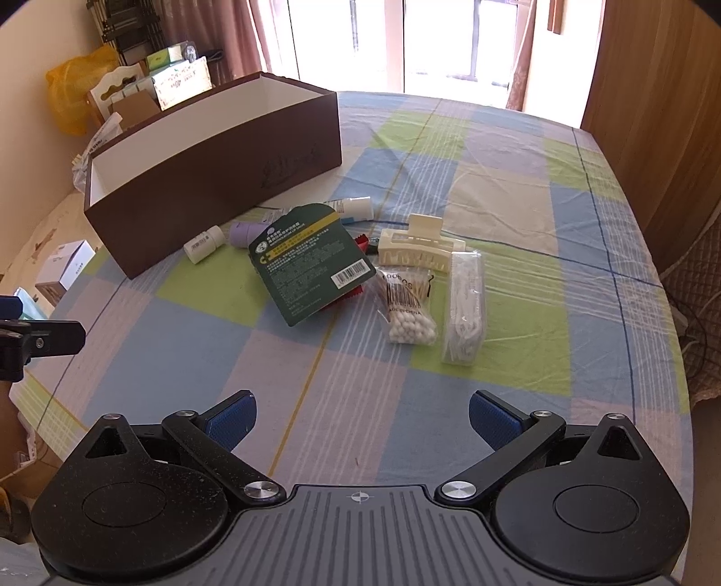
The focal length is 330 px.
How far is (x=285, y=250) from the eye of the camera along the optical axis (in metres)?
0.306

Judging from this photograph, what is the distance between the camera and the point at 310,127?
388mm

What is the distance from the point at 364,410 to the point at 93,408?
28.1cm

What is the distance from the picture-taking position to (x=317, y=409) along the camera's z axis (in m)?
0.259

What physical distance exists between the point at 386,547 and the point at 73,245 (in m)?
0.891

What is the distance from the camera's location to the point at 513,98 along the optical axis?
3.810 ft

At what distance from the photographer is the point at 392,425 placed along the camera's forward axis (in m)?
0.248

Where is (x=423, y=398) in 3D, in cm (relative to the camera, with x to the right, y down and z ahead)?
(5.1, 6.8, 26.0)

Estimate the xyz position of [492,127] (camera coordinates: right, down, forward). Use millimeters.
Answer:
(252, -349, 532)

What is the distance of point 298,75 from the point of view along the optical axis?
159.7cm

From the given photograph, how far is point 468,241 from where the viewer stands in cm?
35.9

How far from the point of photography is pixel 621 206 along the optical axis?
0.395 meters

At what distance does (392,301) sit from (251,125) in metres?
0.265

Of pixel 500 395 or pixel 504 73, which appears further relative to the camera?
pixel 504 73

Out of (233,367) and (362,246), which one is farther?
(362,246)

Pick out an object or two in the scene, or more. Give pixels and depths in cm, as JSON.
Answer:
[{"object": "tabletop", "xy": [495, 180], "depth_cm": 43.0}]

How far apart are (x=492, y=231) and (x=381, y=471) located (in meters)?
0.291

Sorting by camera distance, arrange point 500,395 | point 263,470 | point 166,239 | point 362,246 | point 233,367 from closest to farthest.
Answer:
1. point 263,470
2. point 500,395
3. point 233,367
4. point 362,246
5. point 166,239
